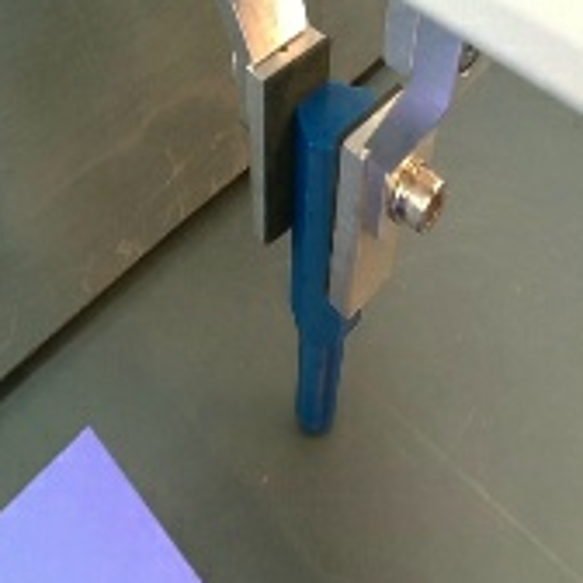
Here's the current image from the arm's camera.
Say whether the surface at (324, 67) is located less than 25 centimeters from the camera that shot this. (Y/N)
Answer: Y
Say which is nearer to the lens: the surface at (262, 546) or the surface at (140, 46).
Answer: the surface at (262, 546)
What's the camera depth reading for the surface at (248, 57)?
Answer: approximately 14.0 centimeters
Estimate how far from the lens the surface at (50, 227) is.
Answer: approximately 22.6 centimeters
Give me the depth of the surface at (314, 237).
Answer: approximately 15.6 centimeters
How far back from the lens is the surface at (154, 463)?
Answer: approximately 20.1 centimeters
